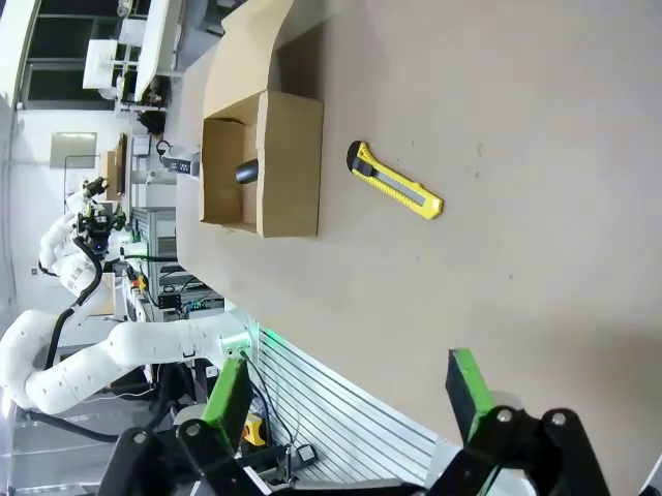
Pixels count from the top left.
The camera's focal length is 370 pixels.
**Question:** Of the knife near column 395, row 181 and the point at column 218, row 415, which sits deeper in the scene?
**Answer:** The knife near column 395, row 181.

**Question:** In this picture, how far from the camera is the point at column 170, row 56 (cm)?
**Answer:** ~149.6 cm.

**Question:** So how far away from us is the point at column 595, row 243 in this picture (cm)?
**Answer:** ~22.8 cm.

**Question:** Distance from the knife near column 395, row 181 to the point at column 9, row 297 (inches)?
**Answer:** ~242.7 in.

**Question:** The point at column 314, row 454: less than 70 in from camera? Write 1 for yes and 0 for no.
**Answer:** 1

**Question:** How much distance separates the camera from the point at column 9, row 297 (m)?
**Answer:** ~4.076 m.

